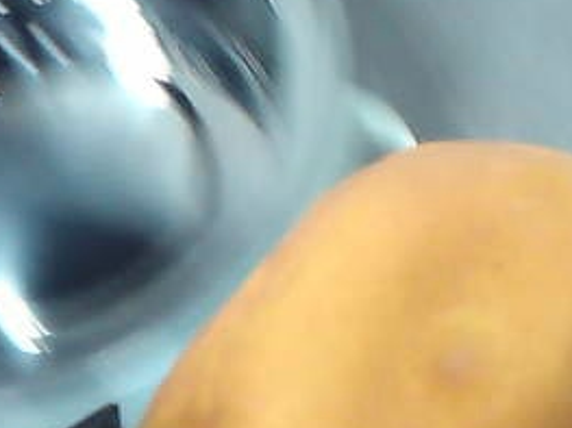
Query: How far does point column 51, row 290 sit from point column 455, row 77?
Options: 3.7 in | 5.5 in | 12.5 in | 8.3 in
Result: 8.3 in
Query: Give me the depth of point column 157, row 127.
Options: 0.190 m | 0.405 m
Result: 0.405 m
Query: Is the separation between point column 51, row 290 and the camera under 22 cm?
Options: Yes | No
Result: No
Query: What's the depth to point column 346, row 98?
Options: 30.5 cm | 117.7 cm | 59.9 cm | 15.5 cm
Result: 30.5 cm
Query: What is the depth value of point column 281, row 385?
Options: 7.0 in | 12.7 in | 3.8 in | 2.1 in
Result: 3.8 in
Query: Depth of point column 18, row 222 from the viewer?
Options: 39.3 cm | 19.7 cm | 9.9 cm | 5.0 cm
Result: 39.3 cm
